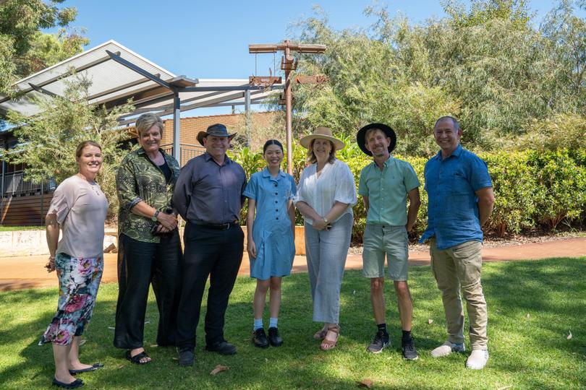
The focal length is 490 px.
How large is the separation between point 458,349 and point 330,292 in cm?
115

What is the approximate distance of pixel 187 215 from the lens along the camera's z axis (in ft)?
13.1

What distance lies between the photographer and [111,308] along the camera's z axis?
5.95 meters

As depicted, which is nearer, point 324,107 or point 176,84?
point 176,84

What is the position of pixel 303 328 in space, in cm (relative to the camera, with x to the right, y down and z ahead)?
(10, 133, 485)

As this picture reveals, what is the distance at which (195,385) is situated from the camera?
3.48m

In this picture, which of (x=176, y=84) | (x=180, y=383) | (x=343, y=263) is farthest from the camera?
(x=176, y=84)

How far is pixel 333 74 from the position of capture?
70.0ft

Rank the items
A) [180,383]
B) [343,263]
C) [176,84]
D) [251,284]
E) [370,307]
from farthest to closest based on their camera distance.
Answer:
1. [176,84]
2. [251,284]
3. [370,307]
4. [343,263]
5. [180,383]

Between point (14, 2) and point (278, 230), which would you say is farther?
point (14, 2)

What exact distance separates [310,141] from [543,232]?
9.23m

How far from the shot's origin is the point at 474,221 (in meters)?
3.79

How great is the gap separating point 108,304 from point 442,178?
4.44m

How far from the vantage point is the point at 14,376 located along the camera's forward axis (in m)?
3.74

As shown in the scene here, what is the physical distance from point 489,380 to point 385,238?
1287 mm

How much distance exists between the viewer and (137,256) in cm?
380

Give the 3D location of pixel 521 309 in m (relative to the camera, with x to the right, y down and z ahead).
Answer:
(2.48, 1.25, 5.29)

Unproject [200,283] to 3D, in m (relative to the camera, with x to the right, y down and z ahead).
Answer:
(-0.77, 0.73, 4.03)

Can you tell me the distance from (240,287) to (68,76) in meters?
11.6

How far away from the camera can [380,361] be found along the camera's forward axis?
152 inches

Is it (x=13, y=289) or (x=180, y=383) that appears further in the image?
(x=13, y=289)

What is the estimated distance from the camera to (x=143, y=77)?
14.3 metres

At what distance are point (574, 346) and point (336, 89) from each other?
17.2 meters
